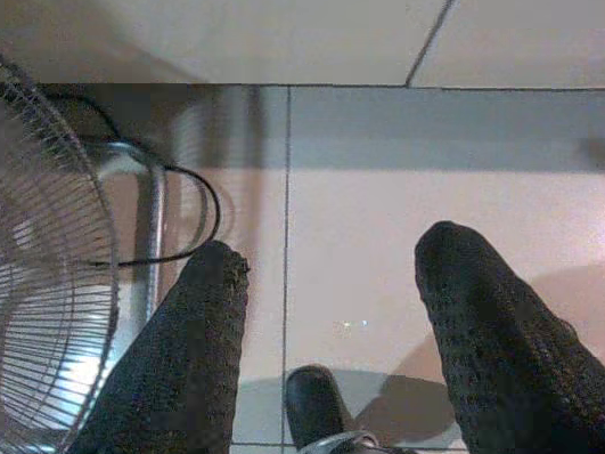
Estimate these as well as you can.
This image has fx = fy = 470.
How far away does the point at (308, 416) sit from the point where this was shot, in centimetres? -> It's 57.5 centimetres away.
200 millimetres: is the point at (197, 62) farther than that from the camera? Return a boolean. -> true
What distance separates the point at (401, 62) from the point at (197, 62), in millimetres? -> Roughly 241 millimetres.
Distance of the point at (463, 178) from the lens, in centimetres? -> Approximately 63.3 centimetres.
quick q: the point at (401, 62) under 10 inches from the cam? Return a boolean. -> false
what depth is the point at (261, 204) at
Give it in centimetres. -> The camera is 63.3 centimetres from the point at (261, 204).
